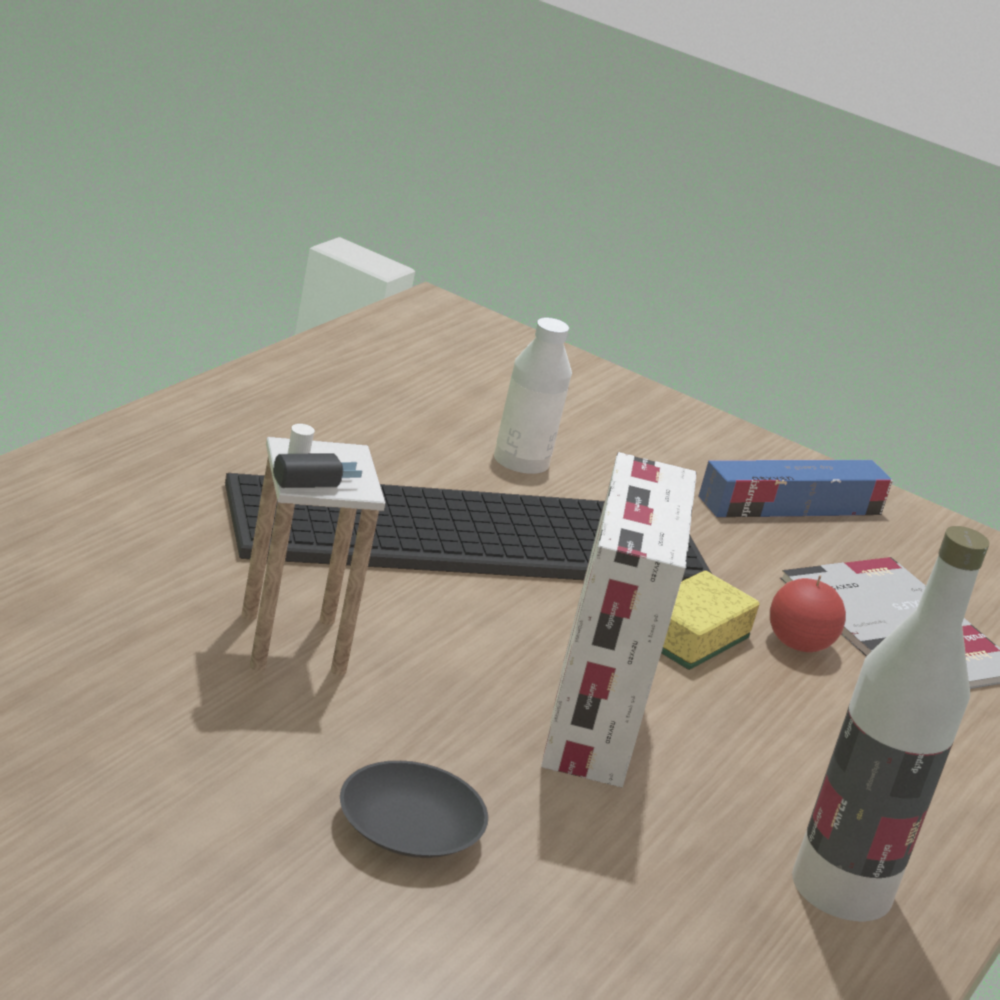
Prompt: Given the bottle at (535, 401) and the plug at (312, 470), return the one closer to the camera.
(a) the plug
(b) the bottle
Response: a

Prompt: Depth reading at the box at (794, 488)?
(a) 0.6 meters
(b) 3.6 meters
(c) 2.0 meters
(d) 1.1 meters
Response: c

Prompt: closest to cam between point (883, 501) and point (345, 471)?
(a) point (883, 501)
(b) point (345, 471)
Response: b

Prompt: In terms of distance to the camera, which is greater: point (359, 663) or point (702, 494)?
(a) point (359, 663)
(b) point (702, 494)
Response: b

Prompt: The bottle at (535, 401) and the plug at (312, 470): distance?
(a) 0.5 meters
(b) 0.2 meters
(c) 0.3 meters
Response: a

